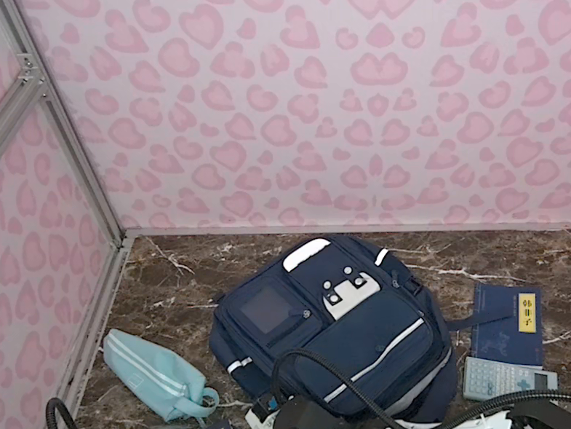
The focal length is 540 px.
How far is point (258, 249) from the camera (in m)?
1.201
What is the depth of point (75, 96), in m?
1.009
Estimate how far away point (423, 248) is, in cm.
119.7
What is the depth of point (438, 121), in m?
1.066
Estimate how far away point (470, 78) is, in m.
0.998
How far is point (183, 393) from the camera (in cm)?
93.7
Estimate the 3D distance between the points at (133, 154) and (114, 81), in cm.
16.0
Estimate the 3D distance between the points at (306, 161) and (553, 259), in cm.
57.0
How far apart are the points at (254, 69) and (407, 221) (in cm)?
48.0
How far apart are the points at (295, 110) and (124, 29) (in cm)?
32.0
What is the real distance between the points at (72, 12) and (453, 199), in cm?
80.2
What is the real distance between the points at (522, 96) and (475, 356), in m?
0.497
